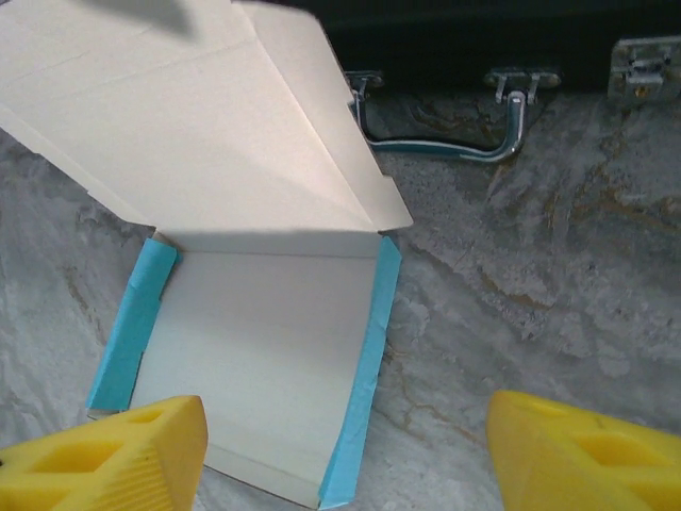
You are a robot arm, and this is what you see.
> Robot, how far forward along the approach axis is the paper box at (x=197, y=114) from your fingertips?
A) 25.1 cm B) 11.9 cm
B
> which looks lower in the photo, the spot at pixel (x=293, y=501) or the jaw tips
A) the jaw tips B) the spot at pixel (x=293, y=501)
B
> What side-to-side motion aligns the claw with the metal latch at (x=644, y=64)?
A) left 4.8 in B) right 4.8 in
B
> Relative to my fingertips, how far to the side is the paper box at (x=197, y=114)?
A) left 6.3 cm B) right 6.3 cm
A
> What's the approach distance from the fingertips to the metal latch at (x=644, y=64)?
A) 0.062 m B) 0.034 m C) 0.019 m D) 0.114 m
D
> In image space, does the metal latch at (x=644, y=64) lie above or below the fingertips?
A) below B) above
B
